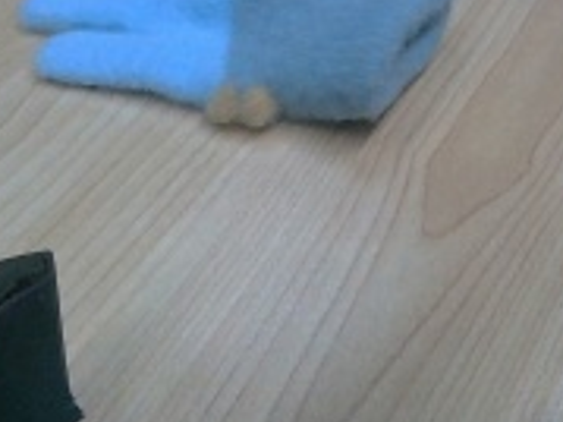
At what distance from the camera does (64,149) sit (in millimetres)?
183

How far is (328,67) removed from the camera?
0.558 ft

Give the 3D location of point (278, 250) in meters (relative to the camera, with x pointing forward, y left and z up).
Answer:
(0.153, 0.000, -0.009)

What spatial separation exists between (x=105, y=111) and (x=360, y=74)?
0.234 ft

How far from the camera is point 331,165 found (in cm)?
17.0

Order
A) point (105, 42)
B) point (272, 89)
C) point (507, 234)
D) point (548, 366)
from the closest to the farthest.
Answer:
point (548, 366) < point (507, 234) < point (272, 89) < point (105, 42)

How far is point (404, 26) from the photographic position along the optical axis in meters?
0.174

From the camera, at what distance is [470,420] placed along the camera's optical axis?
0.402ft

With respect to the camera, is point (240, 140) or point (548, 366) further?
point (240, 140)

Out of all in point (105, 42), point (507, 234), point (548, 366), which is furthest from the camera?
point (105, 42)

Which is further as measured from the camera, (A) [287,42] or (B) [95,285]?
(A) [287,42]

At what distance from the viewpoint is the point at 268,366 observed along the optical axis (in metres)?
0.134

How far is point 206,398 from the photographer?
0.429ft

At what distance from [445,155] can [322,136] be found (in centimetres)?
3.2

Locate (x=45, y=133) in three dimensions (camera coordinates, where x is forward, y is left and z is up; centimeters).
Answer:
(18.7, 6.2, 2.0)

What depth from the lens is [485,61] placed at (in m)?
0.193

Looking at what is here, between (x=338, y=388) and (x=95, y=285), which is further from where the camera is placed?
(x=95, y=285)

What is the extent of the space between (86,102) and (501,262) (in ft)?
0.393

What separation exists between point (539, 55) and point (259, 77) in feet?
0.265

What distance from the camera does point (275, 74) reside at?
6.99 inches

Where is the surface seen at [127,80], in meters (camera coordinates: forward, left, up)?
(0.192, 0.042, 0.035)

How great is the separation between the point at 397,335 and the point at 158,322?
0.050m
